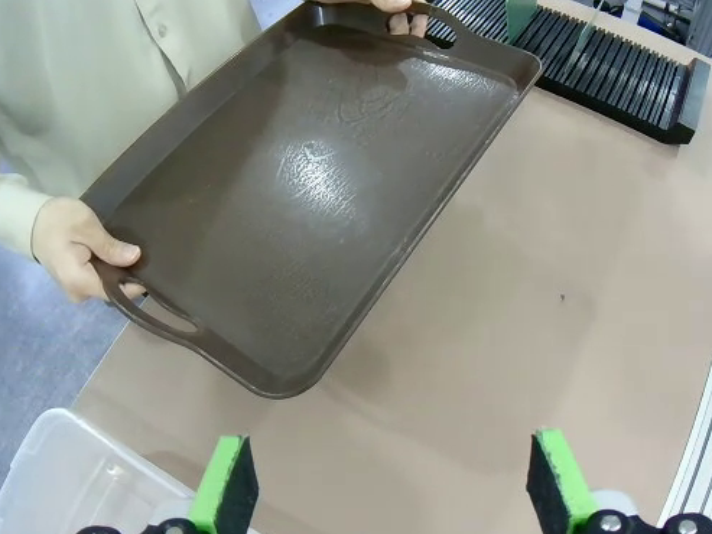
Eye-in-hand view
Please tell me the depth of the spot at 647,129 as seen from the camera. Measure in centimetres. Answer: 60.8 cm
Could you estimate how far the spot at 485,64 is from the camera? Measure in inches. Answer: 19.0 in
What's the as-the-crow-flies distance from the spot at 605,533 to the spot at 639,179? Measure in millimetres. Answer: 606 mm
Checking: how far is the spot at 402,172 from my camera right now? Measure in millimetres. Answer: 437 mm
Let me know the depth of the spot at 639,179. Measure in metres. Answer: 0.583 m
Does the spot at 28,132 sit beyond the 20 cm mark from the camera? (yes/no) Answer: Yes
